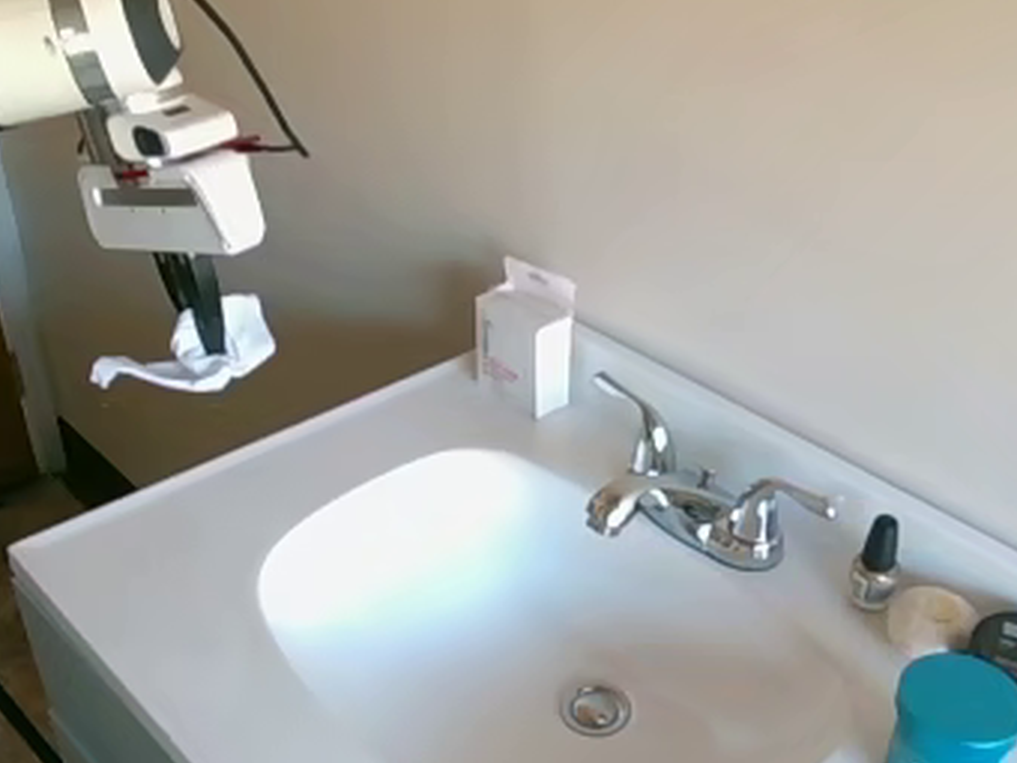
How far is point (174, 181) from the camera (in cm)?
89.6
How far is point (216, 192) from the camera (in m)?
0.88
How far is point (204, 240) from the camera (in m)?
0.91
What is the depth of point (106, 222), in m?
0.99
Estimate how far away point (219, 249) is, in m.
0.91
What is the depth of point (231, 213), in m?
0.89
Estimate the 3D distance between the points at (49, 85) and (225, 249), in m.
0.17
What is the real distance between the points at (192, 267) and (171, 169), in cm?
10.1
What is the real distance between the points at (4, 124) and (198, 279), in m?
0.20
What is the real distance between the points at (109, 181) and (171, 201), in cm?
7.9
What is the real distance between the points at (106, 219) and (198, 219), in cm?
13.5
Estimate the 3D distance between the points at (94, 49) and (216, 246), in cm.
17.4
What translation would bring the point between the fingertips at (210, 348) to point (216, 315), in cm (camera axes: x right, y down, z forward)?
1.0, -2.7, -1.6
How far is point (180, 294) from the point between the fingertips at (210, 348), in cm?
5.5
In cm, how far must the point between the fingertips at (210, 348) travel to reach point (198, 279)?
6.9
